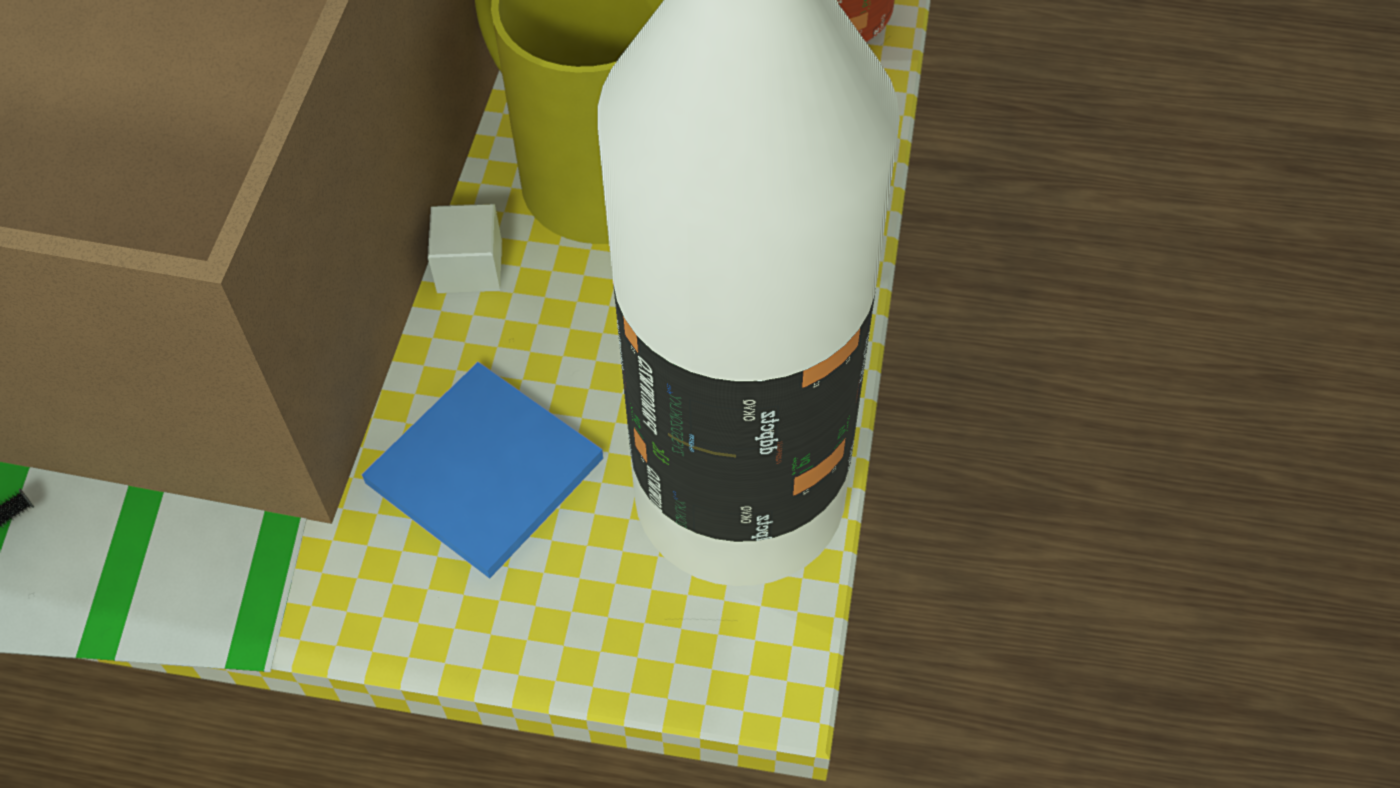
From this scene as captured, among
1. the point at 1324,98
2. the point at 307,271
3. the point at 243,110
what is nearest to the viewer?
the point at 307,271

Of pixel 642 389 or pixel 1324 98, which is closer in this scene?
pixel 642 389

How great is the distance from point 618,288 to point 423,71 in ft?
0.692

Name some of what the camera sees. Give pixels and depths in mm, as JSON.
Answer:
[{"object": "tile", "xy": [483, 468], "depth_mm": 654}]

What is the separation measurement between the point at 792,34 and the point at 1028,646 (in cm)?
102.8

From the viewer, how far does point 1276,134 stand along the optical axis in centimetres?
165.4

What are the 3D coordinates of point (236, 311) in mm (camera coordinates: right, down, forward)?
(-154, -27, 521)

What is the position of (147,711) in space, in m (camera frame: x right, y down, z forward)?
(-0.468, 0.269, 1.334)

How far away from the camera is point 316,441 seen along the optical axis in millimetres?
616

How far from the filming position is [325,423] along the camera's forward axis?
62.3 cm

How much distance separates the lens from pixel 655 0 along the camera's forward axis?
2.231 ft

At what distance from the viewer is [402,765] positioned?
51.43 inches

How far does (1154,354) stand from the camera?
151.1 centimetres

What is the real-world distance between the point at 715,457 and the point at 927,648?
2.804ft

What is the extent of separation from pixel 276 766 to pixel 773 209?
1016mm

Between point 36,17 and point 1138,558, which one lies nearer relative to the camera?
point 36,17

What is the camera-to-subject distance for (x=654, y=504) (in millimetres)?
608

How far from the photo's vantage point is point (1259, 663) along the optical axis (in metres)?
1.345
